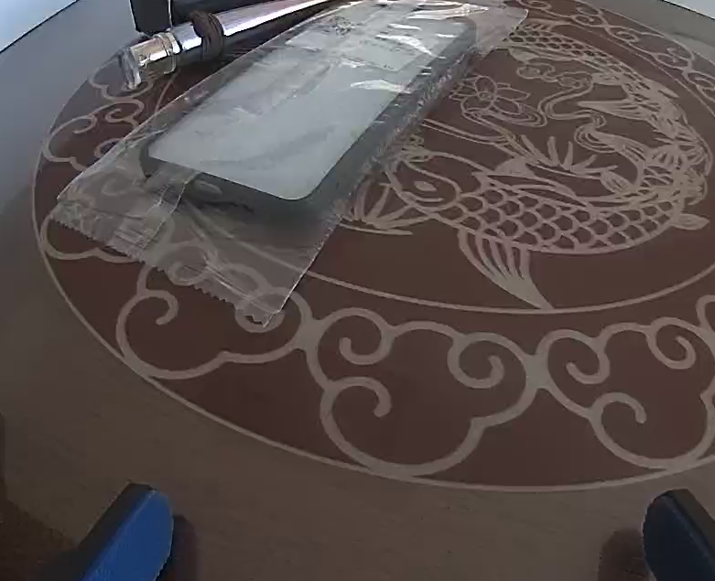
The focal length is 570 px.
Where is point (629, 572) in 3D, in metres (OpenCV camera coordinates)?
(0.059, 0.061, 0.101)

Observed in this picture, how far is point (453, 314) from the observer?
14.9cm

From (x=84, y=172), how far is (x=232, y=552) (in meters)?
0.150

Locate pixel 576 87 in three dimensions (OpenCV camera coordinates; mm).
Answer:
(97, -94, 231)

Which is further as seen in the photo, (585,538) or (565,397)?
(565,397)

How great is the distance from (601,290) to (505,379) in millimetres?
45

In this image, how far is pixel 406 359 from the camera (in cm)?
14.0

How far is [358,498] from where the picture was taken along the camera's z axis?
0.117 meters

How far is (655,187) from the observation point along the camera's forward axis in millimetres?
185

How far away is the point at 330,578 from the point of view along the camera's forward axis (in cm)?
10.6

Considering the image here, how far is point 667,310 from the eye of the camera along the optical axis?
14.8 centimetres

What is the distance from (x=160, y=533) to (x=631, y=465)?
0.107 meters

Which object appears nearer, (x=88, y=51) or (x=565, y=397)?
(x=565, y=397)

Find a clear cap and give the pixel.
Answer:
[151,58]

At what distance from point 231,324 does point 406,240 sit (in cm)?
5.7

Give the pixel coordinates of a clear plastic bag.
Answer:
(304, 123)

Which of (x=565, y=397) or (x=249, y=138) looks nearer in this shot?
(x=565, y=397)

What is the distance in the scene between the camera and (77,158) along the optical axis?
0.676 feet

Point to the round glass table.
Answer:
(487, 572)

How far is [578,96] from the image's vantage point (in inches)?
8.90
